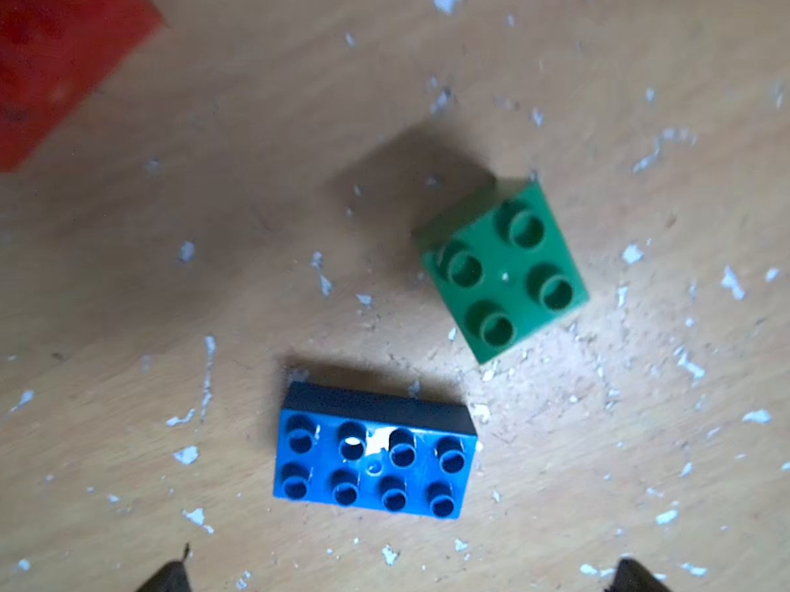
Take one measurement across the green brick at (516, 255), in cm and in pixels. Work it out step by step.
Real size ≈ 3.1 cm
Opposite edges: (443, 298), (560, 231)
Size in pixels = sqrt((560 - 443)^2 + (298 - 231)^2) = 135 px
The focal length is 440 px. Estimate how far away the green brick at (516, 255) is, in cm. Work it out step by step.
Distance from the camera = focal length * real size / size in pixels = 440 * 3.1 / 135 = 10.1 cm
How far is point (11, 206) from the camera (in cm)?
13.1
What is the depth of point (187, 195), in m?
0.132
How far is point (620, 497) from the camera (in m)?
0.176
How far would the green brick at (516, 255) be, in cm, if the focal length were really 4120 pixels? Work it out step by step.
Distance from the camera = focal length * real size / size in pixels = 4120 * 3.1 / 135 = 94.6 cm
